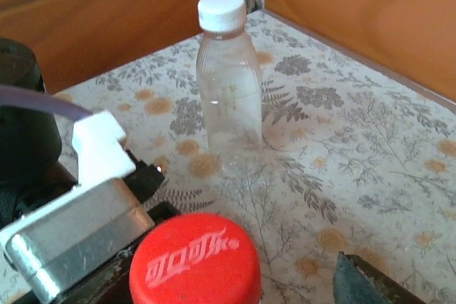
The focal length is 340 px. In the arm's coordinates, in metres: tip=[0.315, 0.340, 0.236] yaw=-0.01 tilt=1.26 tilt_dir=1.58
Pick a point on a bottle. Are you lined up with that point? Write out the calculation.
Bottle: pixel (194, 274)
Spot straight below the gripper: (236, 273)
Offset right in the picture ≈ -0.009 m
Offset up in the picture ≈ -0.010 m
Picture right, in the arm's axes = (cos(yaw), sin(yaw)) = (cos(-0.01), sin(-0.01)) = (1.000, -0.010)
Picture up, in the arm's axes = (-sin(yaw), cos(yaw)) = (0.010, 1.000)
Move = offset right * picture right + offset up * picture up = -0.009 * (1.000, -0.010) + (-0.010) * (0.010, 1.000) = (-0.009, -0.010) m
Goal = tip + move = (0.315, 0.340) + (-0.009, -0.010) = (0.306, 0.330) m
Length of the move = sqrt((-0.009)^2 + (-0.010)^2) = 0.013 m
Lined up (within 0.02 m)? 0.013 < 0.02, so yes
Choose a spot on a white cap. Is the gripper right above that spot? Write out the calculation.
White cap: pixel (221, 10)
Spot straight below the gripper: (236, 273)
Offset right in the picture ≈ -0.008 m
Offset up in the picture ≈ 0.232 m
Picture right, in the arm's axes = (cos(yaw), sin(yaw)) = (cos(-0.01), sin(-0.01)) = (1.000, -0.010)
Picture up, in the arm's axes = (-sin(yaw), cos(yaw)) = (0.010, 1.000)
Move = offset right * picture right + offset up * picture up = -0.008 * (1.000, -0.010) + 0.232 * (0.010, 1.000) = (-0.006, 0.232) m
Goal = tip + move = (0.315, 0.340) + (-0.006, 0.232) = (0.309, 0.572) m
Length of the move = sqrt((-0.006)^2 + 0.232^2) = 0.232 m
Lined up (within 0.02 m)? 0.232 >= 0.02, so no
